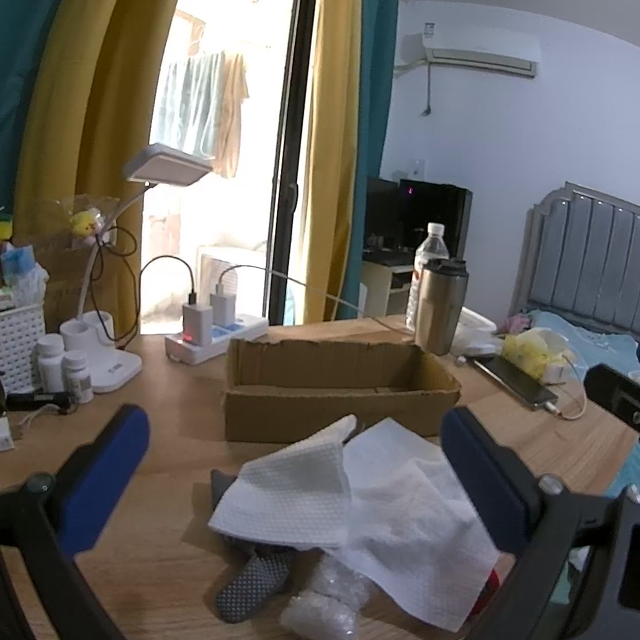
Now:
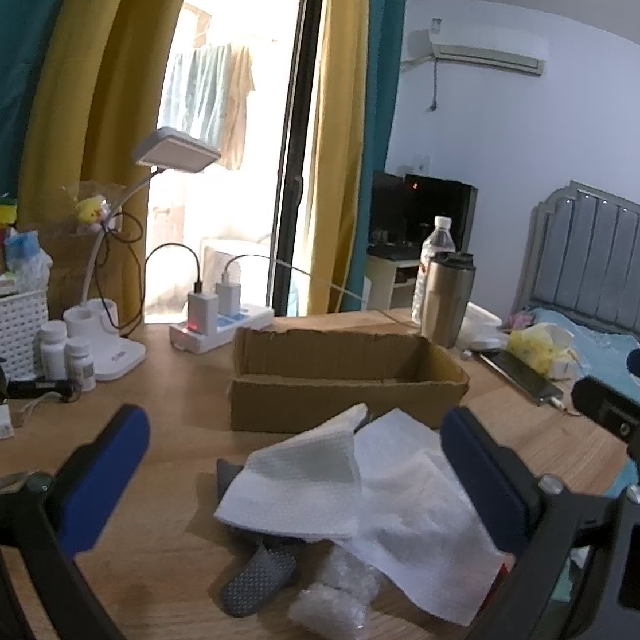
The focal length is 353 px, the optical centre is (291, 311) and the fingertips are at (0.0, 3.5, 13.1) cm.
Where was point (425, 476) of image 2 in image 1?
[415, 485]
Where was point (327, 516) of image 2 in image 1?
[317, 525]
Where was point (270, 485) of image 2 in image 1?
[263, 495]
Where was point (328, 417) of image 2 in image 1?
[319, 428]
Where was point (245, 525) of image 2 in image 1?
[238, 534]
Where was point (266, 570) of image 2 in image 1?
[258, 578]
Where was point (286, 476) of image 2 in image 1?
[279, 487]
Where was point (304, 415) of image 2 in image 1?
[297, 425]
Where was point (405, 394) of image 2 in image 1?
[397, 403]
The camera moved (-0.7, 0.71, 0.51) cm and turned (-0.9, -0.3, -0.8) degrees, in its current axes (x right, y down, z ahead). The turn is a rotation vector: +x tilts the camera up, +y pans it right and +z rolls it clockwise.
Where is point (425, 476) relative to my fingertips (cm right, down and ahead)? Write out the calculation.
Same point in image 1: (415, 485)
Lens distortion: too large to triangulate
Depth by eye ≈ 23.7 cm
Right of the camera ≈ 10.3 cm
Down from the camera ≈ 12.8 cm
Offset = (right, down, depth) − fingertips = (10.3, 12.8, 23.7) − (0.0, 3.5, 13.1) = (10.3, 9.3, 10.6) cm
If I closed now, would that point be between the fingertips? no
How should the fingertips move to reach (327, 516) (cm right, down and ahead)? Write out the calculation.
Same point in image 1: (317, 525)
Lens distortion: too large to triangulate
Depth by eye ≈ 20.5 cm
Right of the camera ≈ 2.3 cm
Down from the camera ≈ 13.6 cm
Offset = (right, down, depth) − fingertips = (2.3, 13.6, 20.5) − (0.0, 3.5, 13.1) = (2.3, 10.1, 7.4) cm
If I closed now, would that point be between the fingertips? no
